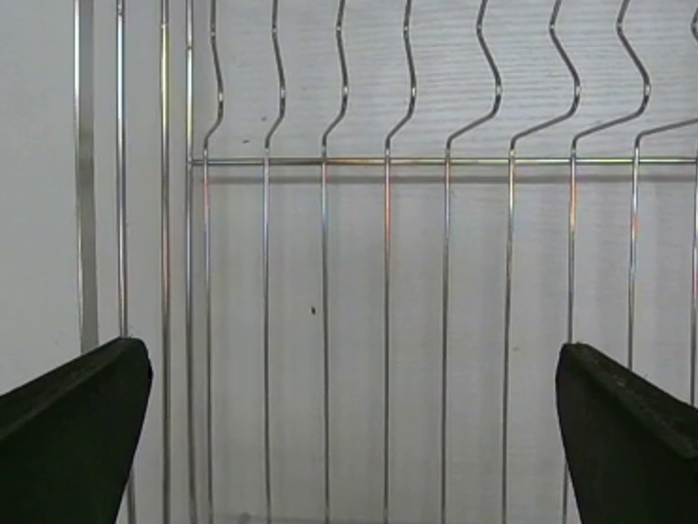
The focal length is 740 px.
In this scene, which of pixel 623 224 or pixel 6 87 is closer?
pixel 623 224

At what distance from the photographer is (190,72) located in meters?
0.394

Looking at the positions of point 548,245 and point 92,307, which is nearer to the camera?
point 548,245

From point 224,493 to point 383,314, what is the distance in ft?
0.430

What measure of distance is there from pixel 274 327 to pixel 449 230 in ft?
0.348

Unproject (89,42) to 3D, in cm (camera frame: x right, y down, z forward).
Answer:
(-14.0, -11.8, 40.2)

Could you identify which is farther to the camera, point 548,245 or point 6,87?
point 6,87

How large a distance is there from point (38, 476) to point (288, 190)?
11.63 inches

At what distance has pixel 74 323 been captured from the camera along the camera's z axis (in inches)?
16.15

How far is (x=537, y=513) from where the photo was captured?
0.383 meters

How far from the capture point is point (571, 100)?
14.73 inches

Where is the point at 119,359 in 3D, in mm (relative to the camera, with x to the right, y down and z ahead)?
(-42, 18, 136)

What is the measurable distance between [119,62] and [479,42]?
0.191 meters

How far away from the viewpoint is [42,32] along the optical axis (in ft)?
1.330

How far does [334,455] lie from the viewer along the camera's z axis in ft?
1.292

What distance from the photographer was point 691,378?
0.371m

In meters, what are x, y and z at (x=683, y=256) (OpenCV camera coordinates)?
(0.172, -0.003, 0.371)

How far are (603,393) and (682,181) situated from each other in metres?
0.293

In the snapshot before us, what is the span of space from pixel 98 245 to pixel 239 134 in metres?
0.099

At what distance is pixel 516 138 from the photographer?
1.201 feet

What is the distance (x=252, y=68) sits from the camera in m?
0.392
